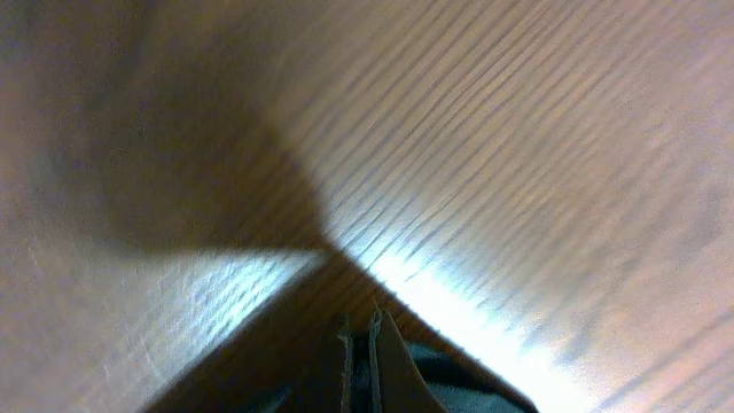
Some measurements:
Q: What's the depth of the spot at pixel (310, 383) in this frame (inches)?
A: 2.5 in
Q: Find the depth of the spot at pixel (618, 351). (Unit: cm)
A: 16.3 cm
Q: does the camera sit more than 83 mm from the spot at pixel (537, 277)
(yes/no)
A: yes
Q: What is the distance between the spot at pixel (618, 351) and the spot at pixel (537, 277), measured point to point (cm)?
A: 6.4 cm
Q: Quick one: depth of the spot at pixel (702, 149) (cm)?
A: 14.3 cm
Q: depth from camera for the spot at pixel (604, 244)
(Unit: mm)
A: 144 mm
